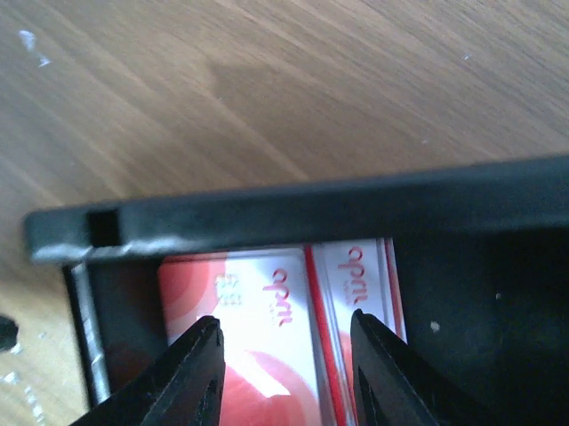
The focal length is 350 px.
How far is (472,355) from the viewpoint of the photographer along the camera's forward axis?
12.2cm

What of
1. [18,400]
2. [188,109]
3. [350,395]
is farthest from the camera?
[18,400]

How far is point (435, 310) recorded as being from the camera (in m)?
0.123

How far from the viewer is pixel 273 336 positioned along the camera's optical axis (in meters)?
0.116

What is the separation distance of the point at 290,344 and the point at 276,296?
0.017 meters

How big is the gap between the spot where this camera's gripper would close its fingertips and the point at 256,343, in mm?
26

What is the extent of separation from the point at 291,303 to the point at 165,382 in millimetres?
58

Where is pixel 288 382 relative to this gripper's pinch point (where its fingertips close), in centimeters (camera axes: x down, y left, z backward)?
(2.3, 0.0, -2.0)

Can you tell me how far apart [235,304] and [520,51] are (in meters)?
0.127

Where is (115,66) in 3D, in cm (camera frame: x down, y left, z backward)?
(-6.0, 6.9, -13.9)

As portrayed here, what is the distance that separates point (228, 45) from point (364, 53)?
0.166 feet

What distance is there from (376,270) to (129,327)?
82 mm

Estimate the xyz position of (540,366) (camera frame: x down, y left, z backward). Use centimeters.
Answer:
(5.3, -8.8, -11.9)

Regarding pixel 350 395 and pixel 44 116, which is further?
pixel 44 116

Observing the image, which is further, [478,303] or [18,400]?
[18,400]

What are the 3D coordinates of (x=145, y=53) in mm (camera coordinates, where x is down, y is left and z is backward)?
(-64, 56, -137)

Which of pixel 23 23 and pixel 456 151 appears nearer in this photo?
pixel 456 151

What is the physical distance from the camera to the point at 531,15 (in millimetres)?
113

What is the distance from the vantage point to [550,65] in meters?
0.113

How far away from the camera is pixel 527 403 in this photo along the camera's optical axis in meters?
0.120

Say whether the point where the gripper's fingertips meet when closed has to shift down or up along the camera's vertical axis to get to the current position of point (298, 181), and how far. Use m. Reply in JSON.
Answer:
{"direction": "up", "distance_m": 0.045}

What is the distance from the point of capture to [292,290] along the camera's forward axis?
0.114 metres

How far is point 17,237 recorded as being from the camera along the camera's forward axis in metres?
0.155

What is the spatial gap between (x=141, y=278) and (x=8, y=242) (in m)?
0.089

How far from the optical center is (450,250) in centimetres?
12.1

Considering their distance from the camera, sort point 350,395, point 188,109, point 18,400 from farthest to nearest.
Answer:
point 18,400 → point 188,109 → point 350,395

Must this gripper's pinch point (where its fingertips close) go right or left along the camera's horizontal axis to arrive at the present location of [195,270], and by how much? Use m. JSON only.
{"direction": "left", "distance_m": 0.031}
